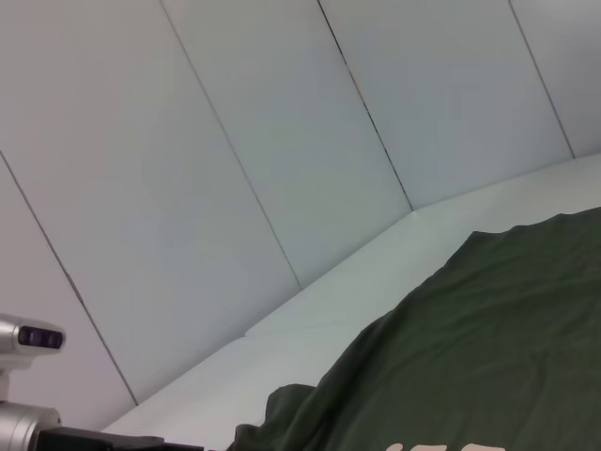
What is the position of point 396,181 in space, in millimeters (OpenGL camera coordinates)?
(214, 109, -1342)

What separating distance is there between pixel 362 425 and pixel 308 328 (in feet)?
1.25

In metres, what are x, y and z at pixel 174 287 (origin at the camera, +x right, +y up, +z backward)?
(-0.225, -0.101, -0.973)

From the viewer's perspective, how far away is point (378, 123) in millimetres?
1322

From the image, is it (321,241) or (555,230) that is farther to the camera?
(321,241)

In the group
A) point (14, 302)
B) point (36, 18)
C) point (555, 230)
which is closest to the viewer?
point (555, 230)

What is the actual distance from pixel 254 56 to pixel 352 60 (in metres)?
0.24

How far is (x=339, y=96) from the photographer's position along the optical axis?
1293 millimetres

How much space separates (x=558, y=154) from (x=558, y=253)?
49.5cm

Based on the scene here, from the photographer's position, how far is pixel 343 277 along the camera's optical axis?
3.463 feet

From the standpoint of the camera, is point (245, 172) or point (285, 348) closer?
point (285, 348)

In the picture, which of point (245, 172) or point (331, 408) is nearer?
point (331, 408)

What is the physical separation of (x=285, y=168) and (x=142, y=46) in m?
0.35

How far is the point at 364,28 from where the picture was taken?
1.25m

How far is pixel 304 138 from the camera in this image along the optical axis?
1218mm

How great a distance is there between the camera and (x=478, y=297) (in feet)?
2.05

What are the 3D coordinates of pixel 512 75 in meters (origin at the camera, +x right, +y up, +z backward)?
(0.386, 0.286, -1.075)

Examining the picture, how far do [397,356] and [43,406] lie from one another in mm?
540

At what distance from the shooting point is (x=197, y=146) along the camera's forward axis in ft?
3.50

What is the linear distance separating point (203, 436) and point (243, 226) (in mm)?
515

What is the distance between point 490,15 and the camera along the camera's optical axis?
1059mm

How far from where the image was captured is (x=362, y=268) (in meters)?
1.05

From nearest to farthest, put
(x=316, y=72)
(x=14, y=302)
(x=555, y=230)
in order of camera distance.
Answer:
(x=555, y=230) → (x=14, y=302) → (x=316, y=72)
